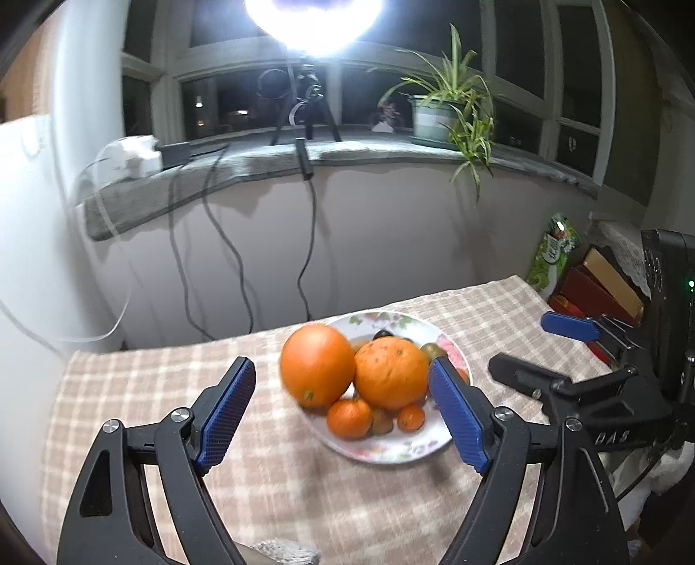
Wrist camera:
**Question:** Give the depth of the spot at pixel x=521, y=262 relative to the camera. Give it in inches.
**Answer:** 28.2 in

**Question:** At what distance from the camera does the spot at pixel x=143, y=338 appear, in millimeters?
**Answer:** 477 mm

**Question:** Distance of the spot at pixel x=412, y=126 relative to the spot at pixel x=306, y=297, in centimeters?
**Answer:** 96.8 cm

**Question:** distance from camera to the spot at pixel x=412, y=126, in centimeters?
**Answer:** 101.7 cm

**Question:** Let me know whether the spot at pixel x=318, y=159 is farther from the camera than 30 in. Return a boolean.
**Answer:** false

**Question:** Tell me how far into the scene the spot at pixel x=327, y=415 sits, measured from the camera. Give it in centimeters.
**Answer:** 20.1 cm

